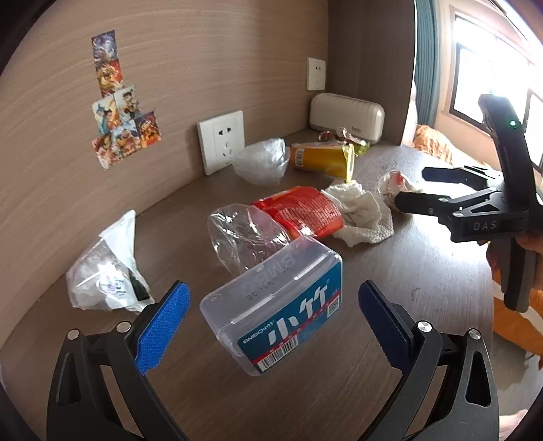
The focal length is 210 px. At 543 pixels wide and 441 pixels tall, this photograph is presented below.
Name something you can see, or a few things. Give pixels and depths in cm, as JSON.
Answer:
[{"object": "white plastic bag", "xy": [108, 271], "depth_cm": 12.7}, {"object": "orange wrapper", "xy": [301, 210], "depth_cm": 17.2}, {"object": "blue label", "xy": [294, 322], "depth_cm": 10.5}]

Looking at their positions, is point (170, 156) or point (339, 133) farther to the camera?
point (339, 133)

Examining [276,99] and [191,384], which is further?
[276,99]

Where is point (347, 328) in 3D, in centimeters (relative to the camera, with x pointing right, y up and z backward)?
(5.6, -7.6, -13.6)

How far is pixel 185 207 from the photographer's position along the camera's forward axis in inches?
9.72

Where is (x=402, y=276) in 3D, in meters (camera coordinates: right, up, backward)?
(0.124, -0.047, -0.166)

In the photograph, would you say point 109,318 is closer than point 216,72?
Yes

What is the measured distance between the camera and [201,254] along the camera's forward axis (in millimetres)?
191

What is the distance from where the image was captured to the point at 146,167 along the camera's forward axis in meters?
0.22

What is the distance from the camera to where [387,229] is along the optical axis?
0.20 m

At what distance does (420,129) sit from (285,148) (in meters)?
1.82

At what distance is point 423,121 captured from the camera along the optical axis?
160.7 cm

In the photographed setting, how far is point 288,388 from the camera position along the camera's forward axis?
0.348 feet

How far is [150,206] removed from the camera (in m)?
0.25

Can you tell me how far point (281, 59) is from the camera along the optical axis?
30.2cm

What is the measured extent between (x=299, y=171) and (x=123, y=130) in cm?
25.1

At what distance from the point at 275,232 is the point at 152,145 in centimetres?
19.4

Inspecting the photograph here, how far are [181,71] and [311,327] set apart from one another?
0.30 metres
